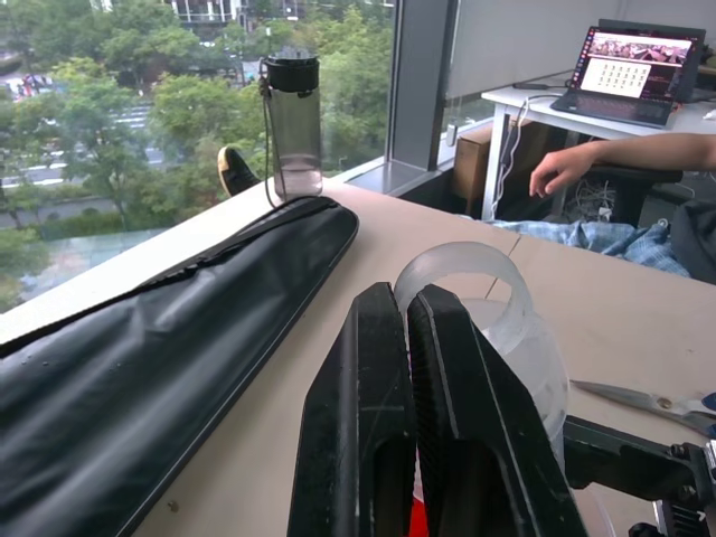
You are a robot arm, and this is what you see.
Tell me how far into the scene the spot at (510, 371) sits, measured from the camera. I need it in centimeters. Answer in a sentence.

The distance from the camera to the spot at (510, 371) is 7 cm.

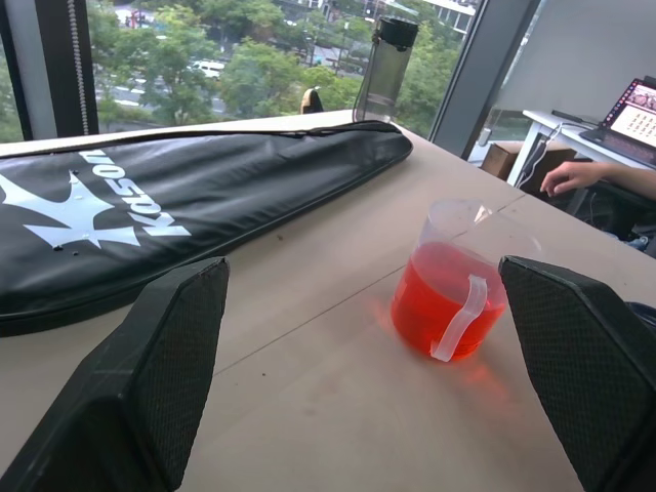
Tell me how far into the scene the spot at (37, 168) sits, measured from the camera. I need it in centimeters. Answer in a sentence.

The distance from the camera to the spot at (37, 168) is 35 cm.

